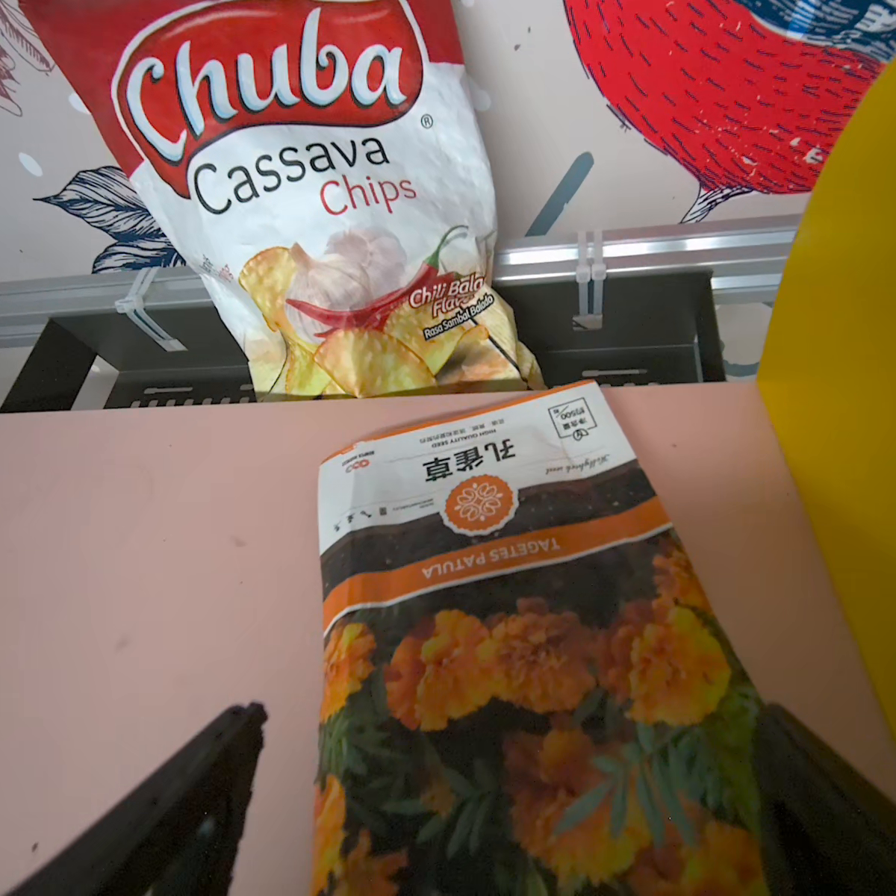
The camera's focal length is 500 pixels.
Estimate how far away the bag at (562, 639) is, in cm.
13.2
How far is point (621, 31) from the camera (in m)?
0.256
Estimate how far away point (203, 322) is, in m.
0.310
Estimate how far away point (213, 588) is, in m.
0.159
